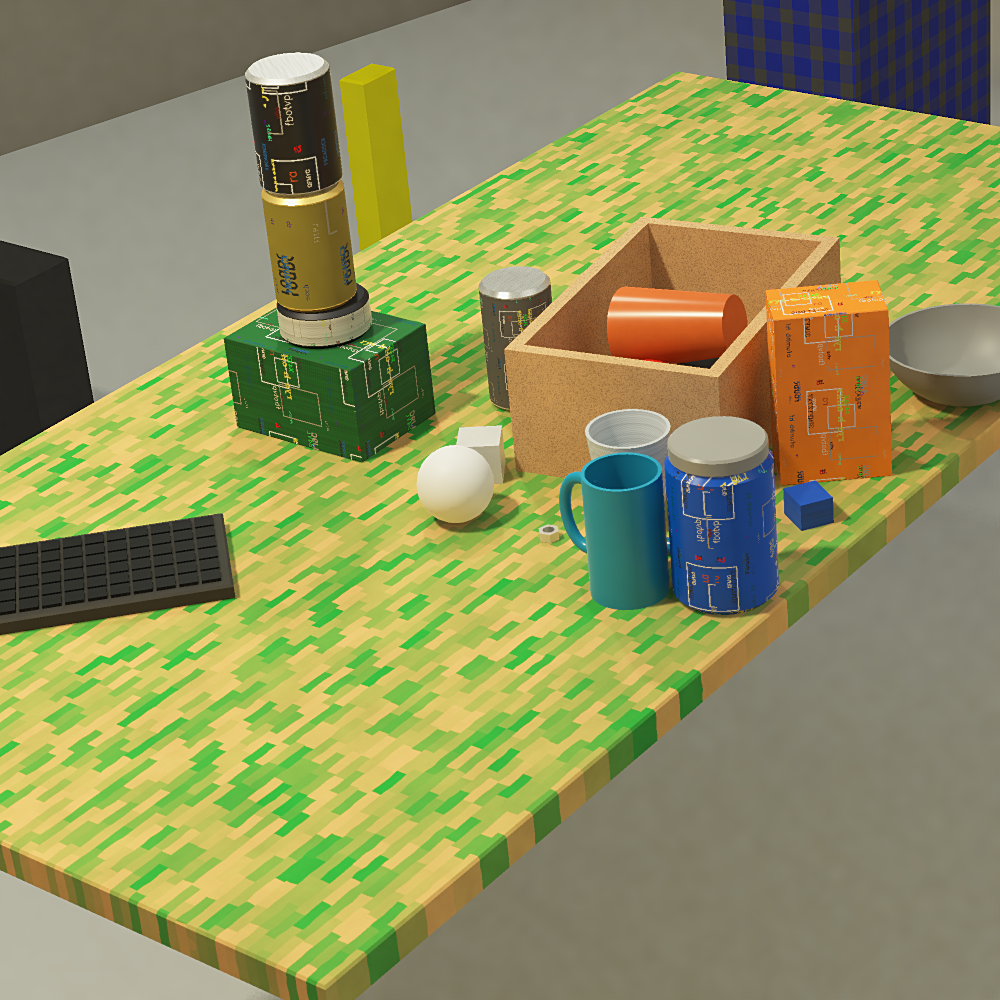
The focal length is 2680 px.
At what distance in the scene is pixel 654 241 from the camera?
8.374 ft

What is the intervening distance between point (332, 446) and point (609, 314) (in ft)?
0.921

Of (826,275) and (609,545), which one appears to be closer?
(609,545)

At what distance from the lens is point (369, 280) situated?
2783 mm

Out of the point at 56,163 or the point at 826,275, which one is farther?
the point at 56,163

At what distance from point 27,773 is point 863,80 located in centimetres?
202.2

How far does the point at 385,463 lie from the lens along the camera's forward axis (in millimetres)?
2422

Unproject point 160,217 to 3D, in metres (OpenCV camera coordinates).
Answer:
(-0.656, -0.546, 5.179)

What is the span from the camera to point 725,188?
114.80 inches

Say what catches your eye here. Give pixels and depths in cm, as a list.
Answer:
- block (808, 505): 223.9 cm
- ball (455, 484): 227.1 cm

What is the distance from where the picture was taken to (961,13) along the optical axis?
3.863 meters

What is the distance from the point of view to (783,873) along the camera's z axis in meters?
3.189

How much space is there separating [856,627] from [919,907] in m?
0.622

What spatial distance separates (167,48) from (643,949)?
314.0 cm

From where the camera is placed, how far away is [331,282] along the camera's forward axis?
7.872 feet

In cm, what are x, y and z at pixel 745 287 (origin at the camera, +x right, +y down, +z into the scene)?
(23.2, -20.1, 253.2)

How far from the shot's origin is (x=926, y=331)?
2.486 meters

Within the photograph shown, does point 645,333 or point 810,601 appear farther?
point 645,333
